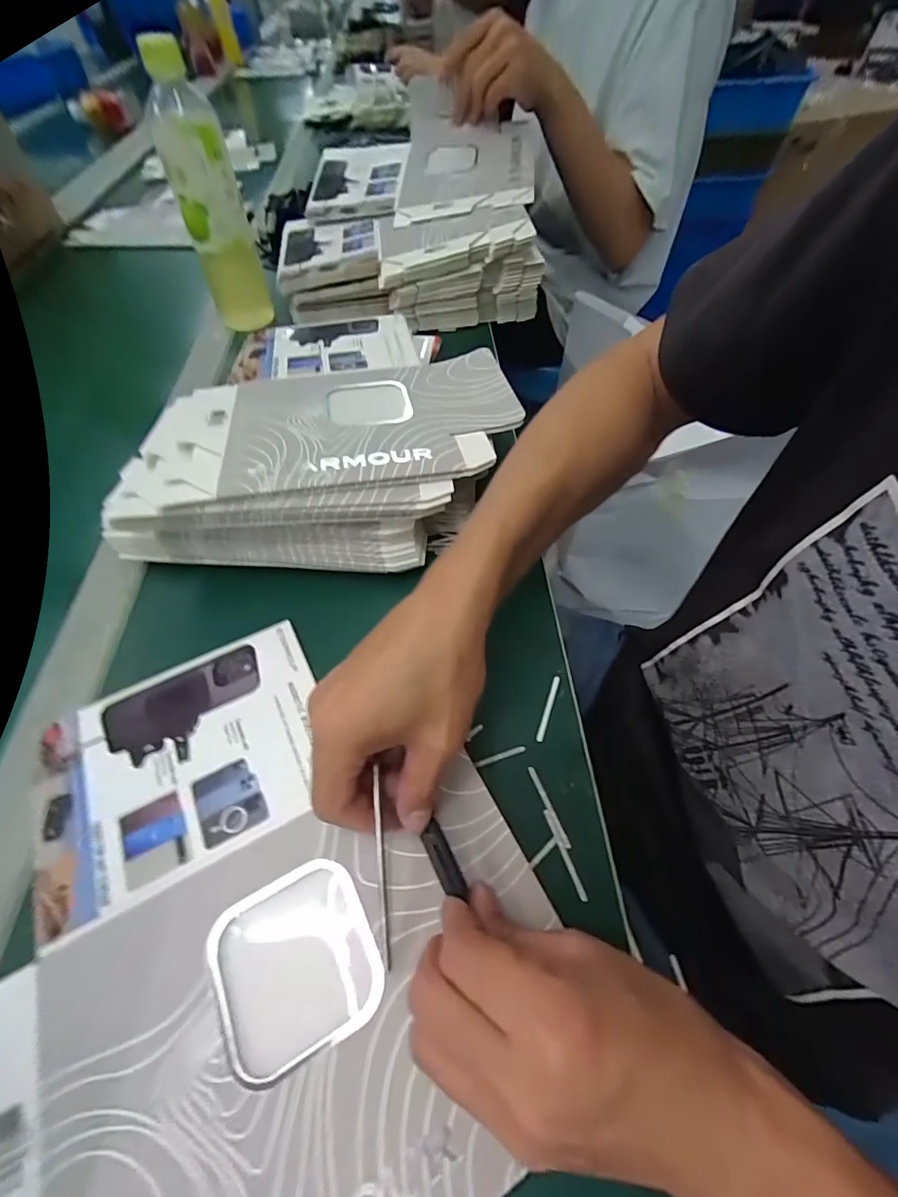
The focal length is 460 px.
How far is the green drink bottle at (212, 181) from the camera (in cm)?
45.5
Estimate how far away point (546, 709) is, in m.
0.282
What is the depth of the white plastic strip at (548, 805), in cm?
25.3
